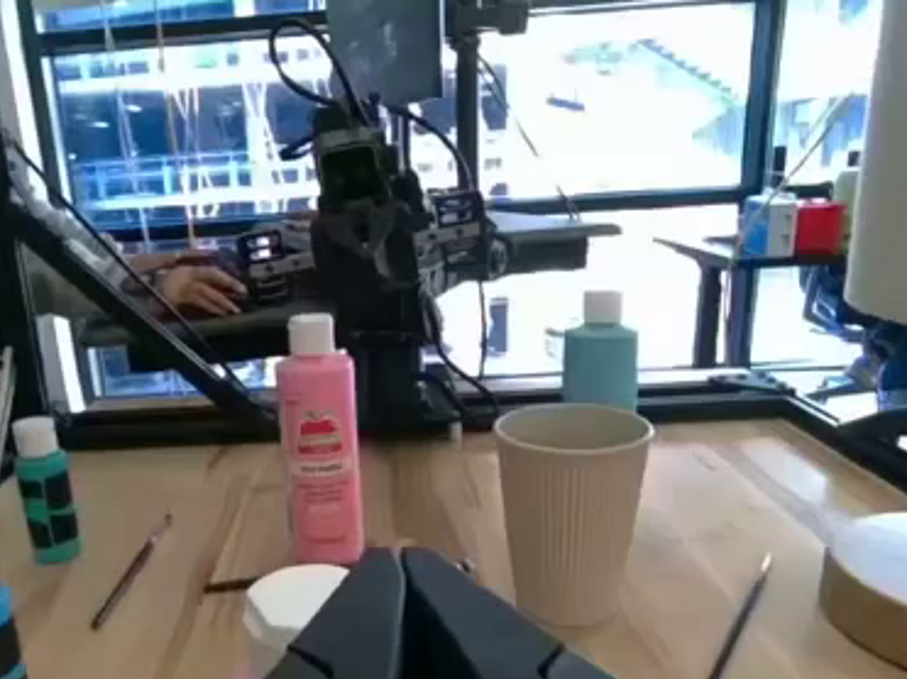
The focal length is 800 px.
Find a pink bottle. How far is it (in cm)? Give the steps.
Position in the image: (316, 367)
Endpoints: (283, 441), (356, 436)
Size in the image = √((356 - 283)² + (441 - 436)²) = 73 px
True size ≈ 4.6 cm
Distance from the camera = focal length · true size / size in the image = 800 · 4.6 / 73 = 50.4 cm
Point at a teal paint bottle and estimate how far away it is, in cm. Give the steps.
Position in the image: (40, 455)
Endpoints: (34, 419), (57, 564)
Size in the image = √((57 - 34)² + (564 - 419)²) = 147 px
True size ≈ 10.3 cm
Distance from the camera = focal length · true size / size in the image = 800 · 10.3 / 147 = 56.1 cm
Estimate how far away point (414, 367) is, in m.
0.754
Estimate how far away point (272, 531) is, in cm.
58.0
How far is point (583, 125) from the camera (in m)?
3.543
